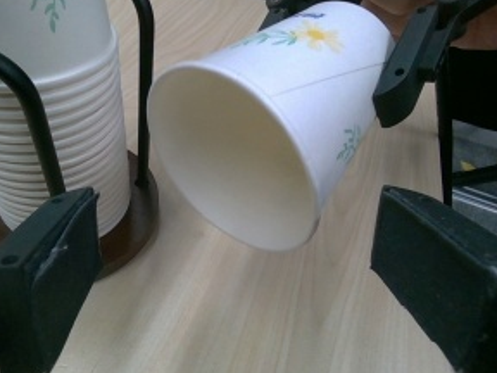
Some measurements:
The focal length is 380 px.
Prompt: Need depth of the white paper cup at (263,111) from the camera.
[a] 2.7 cm
[b] 9.7 cm
[c] 6.3 cm
[d] 4.1 cm
Response: [b]

Prompt: What's the minimum gripper opening that fits around the white paper cup at (263,111)?
[a] 6.0 cm
[b] 3.6 cm
Response: [a]

Prompt: What does the white paper cup at (263,111) measure lengthwise?
[a] 8.8 cm
[b] 15.3 cm
Response: [a]

